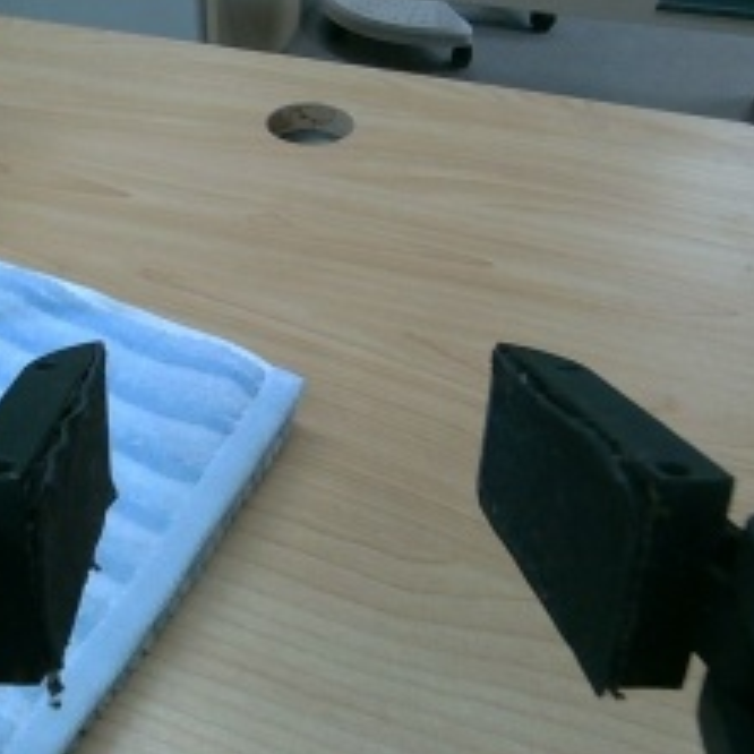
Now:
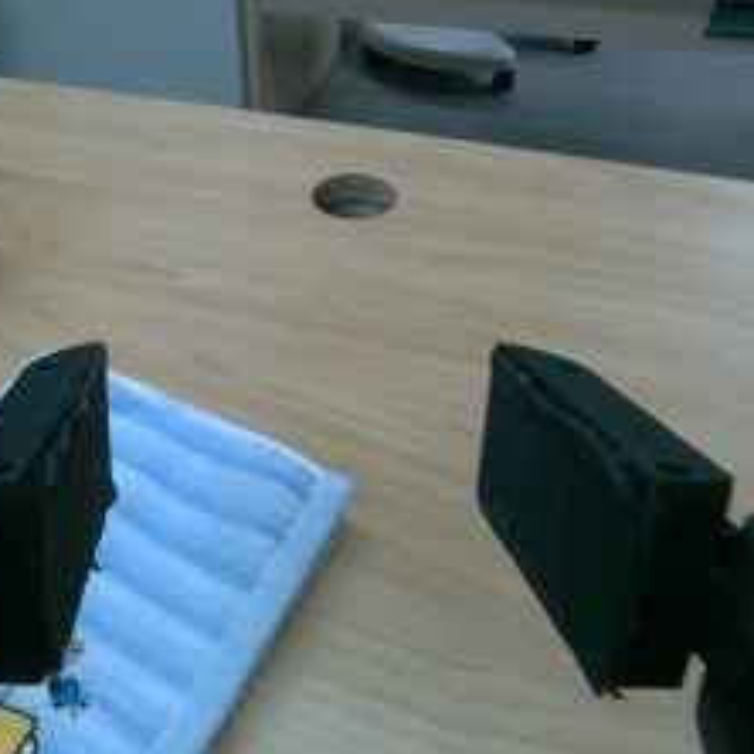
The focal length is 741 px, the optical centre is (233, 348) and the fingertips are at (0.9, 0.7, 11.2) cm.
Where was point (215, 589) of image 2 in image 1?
[158, 483]
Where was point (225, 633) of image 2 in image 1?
[168, 524]
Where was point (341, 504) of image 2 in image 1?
[291, 400]
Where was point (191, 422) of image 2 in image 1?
[136, 324]
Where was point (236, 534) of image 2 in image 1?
[181, 429]
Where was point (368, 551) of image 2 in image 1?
[318, 452]
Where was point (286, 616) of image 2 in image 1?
[233, 511]
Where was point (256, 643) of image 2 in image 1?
[199, 534]
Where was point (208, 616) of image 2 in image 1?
[150, 509]
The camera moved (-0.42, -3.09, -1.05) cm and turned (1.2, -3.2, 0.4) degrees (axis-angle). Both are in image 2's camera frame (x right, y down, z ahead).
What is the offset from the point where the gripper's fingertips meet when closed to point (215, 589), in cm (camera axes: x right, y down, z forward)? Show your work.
Same point in image 1: (158, 483)
Lens distortion: small
With the camera's turn undone = (158, 483) rotated by (-1.2, 3.2, -0.4) degrees = (200, 499)
Disparity in y = 499 - 589 = -90 px
Pixels from centre = 499 - 348 = 151 px
Depth = (focal length · move down - pixels from centre · move ahead) / disparity = (741 · (-3.09) - 151 · (-1.05)) / (-90) = (-2289.69 - (-158.55)) / (-90) = -2131.14 / (-90) = 23.7 cm
Right of the camera = (x - centre x) · depth / focal length = (215 - 233) · 23.7 / 741 = -0.6 cm
Down from the camera = (y - centre y) · depth / focal length = (589 - 348) · 23.7 / 741 = 7.7 cm
Offset = (right, down, depth) - fingertips = (-0.6, 7.7, 23.7) - (0.9, 0.7, 11.2) = (-1.5, 7.0, 12.5) cm
Between the fingers? no
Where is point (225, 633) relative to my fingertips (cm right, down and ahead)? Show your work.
Same point in image 1: (168, 524)
Lens distortion: small
With the camera's turn undone = (168, 524) rotated by (-1.2, 3.2, -0.4) degrees = (211, 540)
Disparity in y = 540 - 633 = -93 px
Pixels from centre = 540 - 348 = 192 px
Depth = (focal length · move down - pixels from centre · move ahead) / disparity = (741 · (-3.09) - 192 · (-1.05)) / (-93) = (-2289.69 - (-201.6)) / (-93) = -2088.09 / (-93) = 22.5 cm
Right of the camera = (x - centre x) · depth / focal length = (225 - 233) · 22.5 / 741 = -0.2 cm
Down from the camera = (y - centre y) · depth / focal length = (633 - 348) · 22.5 / 741 = 8.7 cm
Offset = (right, down, depth) - fingertips = (-0.2, 8.7, 22.5) - (0.9, 0.7, 11.2) = (-1.1, 8.0, 11.3) cm
Between the fingers? no
